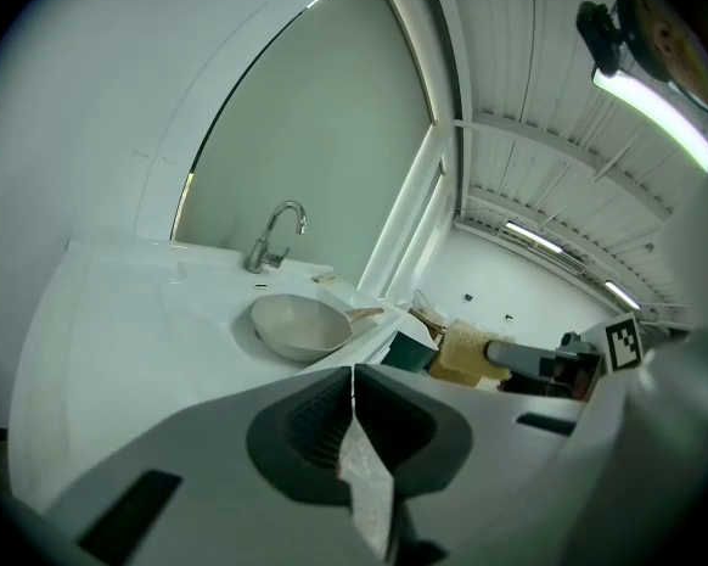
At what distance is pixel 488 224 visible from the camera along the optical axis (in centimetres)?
374.2

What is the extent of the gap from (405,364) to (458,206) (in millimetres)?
4015

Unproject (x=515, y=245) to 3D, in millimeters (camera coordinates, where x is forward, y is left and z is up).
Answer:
(3472, -3795, 847)

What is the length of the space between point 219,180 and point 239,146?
13.9 centimetres

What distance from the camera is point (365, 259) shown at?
1716 mm

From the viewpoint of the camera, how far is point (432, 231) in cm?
289.7

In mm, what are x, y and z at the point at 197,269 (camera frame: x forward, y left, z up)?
(387, 400, 30)

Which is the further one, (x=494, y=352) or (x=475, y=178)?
(x=475, y=178)

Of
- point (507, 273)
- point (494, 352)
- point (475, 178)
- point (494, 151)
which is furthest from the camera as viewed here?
point (507, 273)

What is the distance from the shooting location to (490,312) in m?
3.918

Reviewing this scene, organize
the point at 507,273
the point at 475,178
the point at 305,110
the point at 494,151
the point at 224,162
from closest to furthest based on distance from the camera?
the point at 224,162, the point at 305,110, the point at 494,151, the point at 475,178, the point at 507,273

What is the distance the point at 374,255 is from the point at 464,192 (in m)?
2.634

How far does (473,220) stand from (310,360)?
496.5 cm

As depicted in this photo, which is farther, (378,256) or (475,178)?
(475,178)

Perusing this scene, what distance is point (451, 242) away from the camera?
13.729 feet

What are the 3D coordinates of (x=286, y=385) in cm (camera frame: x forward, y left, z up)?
(8.0, 3.2, -5.0)

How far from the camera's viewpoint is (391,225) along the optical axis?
1726 millimetres

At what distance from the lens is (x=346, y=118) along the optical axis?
0.761 m

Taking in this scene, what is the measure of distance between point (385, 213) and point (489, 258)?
3.781 meters

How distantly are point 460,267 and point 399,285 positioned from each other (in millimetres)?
2325

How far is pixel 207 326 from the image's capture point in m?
0.398

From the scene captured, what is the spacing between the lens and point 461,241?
161.56 inches

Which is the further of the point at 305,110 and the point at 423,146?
the point at 423,146
